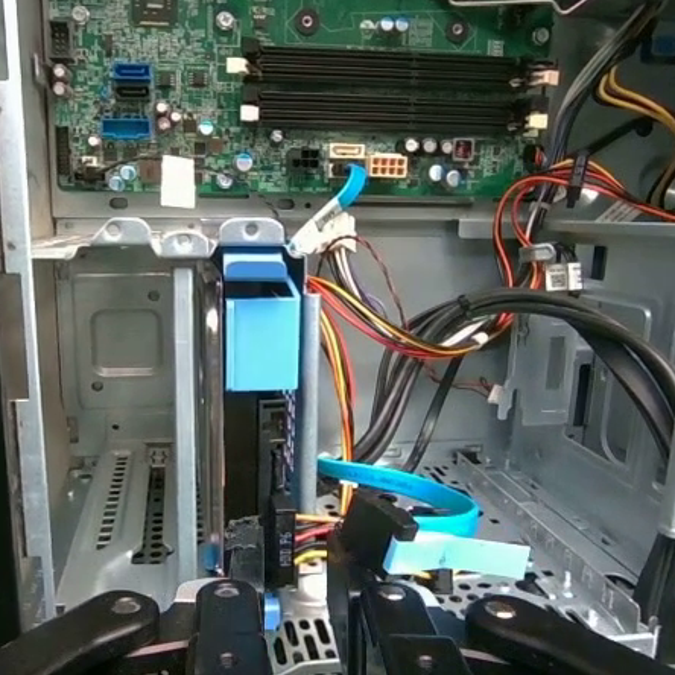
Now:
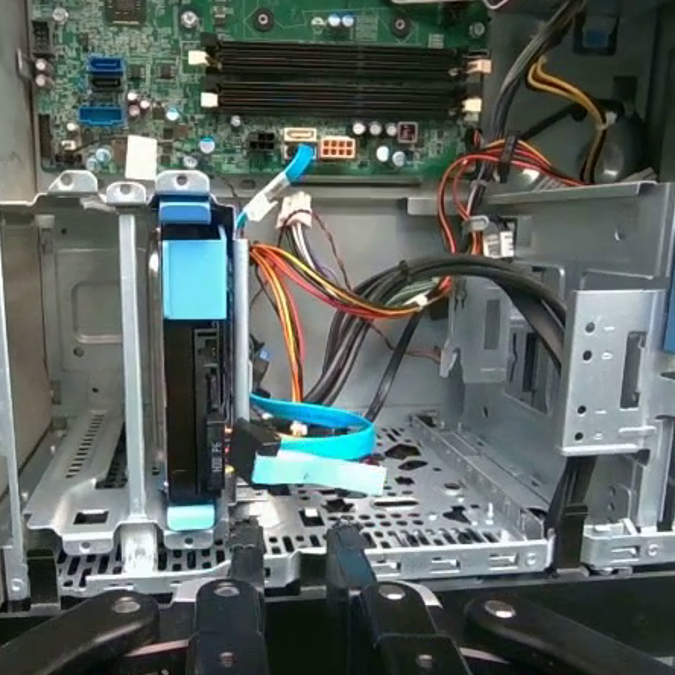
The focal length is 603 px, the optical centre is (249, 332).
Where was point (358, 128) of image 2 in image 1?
[410, 145]
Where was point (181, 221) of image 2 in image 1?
[252, 278]
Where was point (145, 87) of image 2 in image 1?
[175, 96]
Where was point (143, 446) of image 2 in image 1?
[195, 529]
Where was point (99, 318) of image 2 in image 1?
[120, 350]
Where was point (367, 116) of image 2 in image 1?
[419, 131]
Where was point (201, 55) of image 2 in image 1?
[241, 62]
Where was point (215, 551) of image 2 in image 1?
[279, 651]
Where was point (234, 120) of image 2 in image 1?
[275, 135]
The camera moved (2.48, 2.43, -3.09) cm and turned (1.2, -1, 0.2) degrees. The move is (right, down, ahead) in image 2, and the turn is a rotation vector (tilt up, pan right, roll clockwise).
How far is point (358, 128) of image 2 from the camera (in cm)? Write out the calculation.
In image 1: (410, 145)
Lens distortion: small
With the camera's turn undone = (410, 145) rotated by (-1.2, 1, -0.2) degrees = (420, 157)
Parallax in x = 420 - 358 = 62 px
Pixels from centre = 420 - 249 = 171 px
Depth = (focal length * move right - pixels from centre * move ahead) / parallax = (603 * 2.48 - 171 * (-3.09)) / 62 = (1495.44 - (-528.39)) / 62 = 2023.83 / 62 = 32.6 cm
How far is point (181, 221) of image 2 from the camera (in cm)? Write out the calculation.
In image 1: (252, 278)
Lens distortion: small
With the camera's turn undone = (252, 278) rotated by (-1.2, 1, -0.2) degrees = (262, 291)
Parallax in x = 262 - 181 = 81 px
Pixels from centre = 262 - 249 = 13 px
Depth = (focal length * move right - pixels from centre * move ahead) / parallax = (603 * 2.48 - 13 * (-3.09)) / 81 = (1495.44 - (-40.17)) / 81 = 1535.61 / 81 = 19.0 cm
